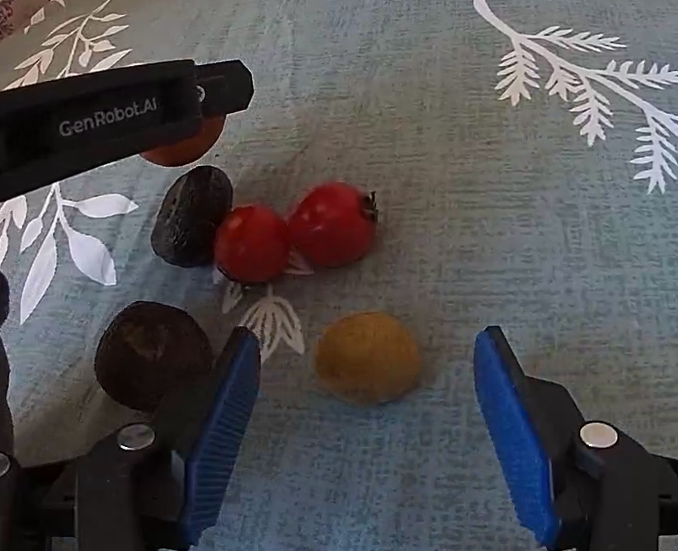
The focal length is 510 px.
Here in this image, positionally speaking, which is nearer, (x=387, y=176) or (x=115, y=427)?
(x=115, y=427)

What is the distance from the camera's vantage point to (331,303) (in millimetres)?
170

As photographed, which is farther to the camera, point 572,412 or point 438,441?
point 438,441

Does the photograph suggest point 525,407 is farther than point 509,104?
No

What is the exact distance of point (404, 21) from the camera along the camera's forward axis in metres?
0.258

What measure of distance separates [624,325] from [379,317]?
76 millimetres

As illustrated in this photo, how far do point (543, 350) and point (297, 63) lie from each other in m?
0.198

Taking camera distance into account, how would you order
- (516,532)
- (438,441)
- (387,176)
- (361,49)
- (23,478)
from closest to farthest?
(23,478), (516,532), (438,441), (387,176), (361,49)

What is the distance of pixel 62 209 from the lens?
237 millimetres

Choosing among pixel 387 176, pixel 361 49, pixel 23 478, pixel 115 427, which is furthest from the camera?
pixel 361 49

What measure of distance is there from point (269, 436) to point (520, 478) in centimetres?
8.5

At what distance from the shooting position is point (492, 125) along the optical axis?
198 mm

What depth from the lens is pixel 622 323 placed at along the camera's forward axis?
0.138 meters

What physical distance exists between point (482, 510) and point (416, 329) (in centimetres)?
6.0

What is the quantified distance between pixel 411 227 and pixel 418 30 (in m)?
0.136

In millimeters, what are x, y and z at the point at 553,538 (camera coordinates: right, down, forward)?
(31, 41, 65)

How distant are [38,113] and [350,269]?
11.7 cm

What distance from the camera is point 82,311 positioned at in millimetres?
193

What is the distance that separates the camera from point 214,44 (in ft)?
0.962

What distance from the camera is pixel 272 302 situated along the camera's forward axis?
176 mm

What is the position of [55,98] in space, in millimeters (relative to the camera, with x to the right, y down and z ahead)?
(-53, -31, 80)

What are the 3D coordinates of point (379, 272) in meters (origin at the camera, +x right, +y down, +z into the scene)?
(0.014, -0.001, 0.172)

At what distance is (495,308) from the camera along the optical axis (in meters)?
0.154
